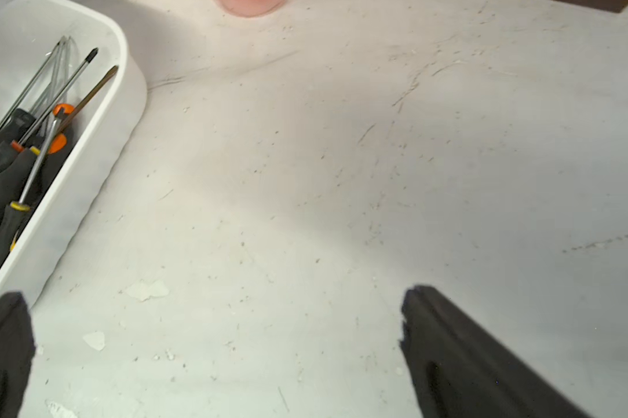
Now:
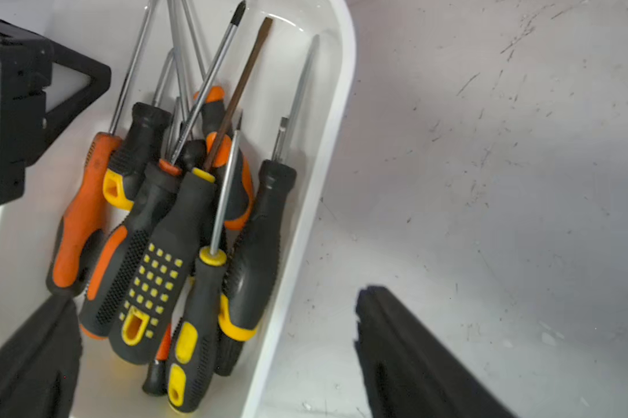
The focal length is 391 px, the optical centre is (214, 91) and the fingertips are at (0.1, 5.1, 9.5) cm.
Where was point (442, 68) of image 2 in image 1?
[346, 120]
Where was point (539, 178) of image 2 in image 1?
[422, 217]
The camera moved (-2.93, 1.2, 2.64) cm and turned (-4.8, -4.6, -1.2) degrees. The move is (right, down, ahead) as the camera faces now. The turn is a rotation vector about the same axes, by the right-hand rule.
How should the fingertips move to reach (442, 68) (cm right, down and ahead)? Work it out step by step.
Match in image 1: (346, 120)
Lens distortion: small
With the camera's turn undone = (346, 120) rotated by (4.8, 4.6, 1.2) degrees = (381, 91)
Parallax in x = 381 − 442 = -61 px
Pixels from centre = 381 − 214 = 167 px
Depth = (focal length × move right − pixels from centre × move ahead) / parallax = (391 × (-2.93) − 167 × 2.64) / (-61) = (-1145.63 − 440.88) / (-61) = -1586.51 / (-61) = 26.0 cm
Right of the camera ≈ 15.2 cm
Down from the camera ≈ -1.4 cm
Offset = (right, down, depth) − fingertips = (15.2, -1.4, 26.0) − (0.1, 5.1, 9.5) = (15.1, -6.5, 16.5) cm
Between the fingers? no
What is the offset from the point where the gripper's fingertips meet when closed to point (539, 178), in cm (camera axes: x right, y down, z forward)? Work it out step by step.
Match in image 1: (422, 217)
Lens distortion: small
With the camera's turn undone = (422, 217) rotated by (4.8, 4.6, 1.2) degrees = (456, 191)
Parallax in x = 456 − 539 = -83 px
Pixels from centre = 456 − 214 = 242 px
Depth = (focal length × move right − pixels from centre × move ahead) / parallax = (391 × (-2.93) − 242 × 2.64) / (-83) = (-1145.63 − 638.88) / (-83) = -1784.51 / (-83) = 21.5 cm
Right of the camera ≈ 17.9 cm
Down from the camera ≈ 4.5 cm
Offset = (right, down, depth) − fingertips = (17.9, 4.5, 21.5) − (0.1, 5.1, 9.5) = (17.8, -0.6, 12.0) cm
Between the fingers? no
